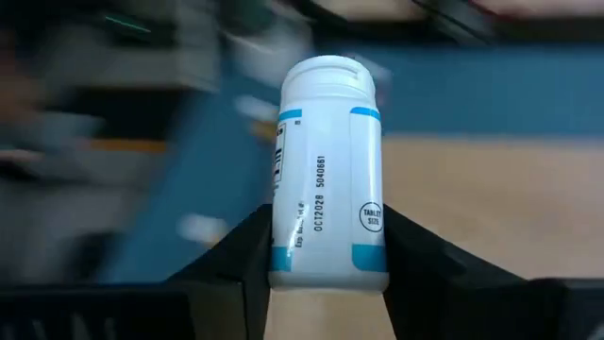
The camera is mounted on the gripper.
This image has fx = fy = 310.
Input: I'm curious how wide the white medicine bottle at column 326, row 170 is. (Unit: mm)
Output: around 34 millimetres
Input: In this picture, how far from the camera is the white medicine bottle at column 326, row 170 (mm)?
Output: around 93 millimetres
